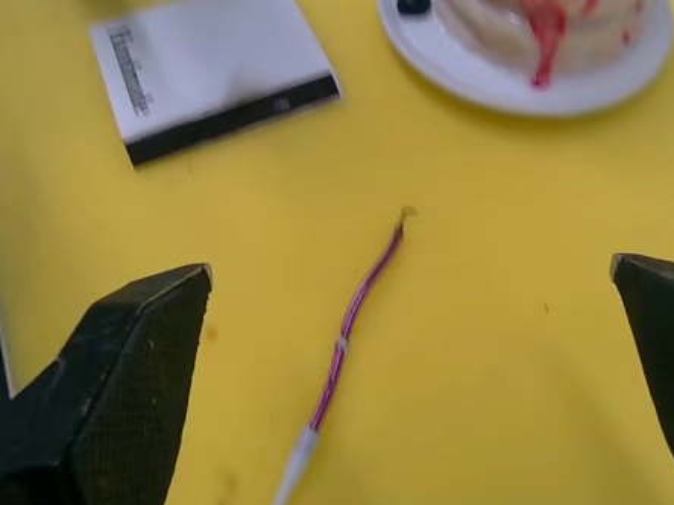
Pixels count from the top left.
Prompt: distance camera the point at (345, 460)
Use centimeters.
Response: 17.1

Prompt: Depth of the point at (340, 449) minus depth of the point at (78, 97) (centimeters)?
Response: -5.8

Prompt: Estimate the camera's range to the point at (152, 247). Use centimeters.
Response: 20.1

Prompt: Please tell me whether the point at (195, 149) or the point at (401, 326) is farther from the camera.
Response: point at (195, 149)

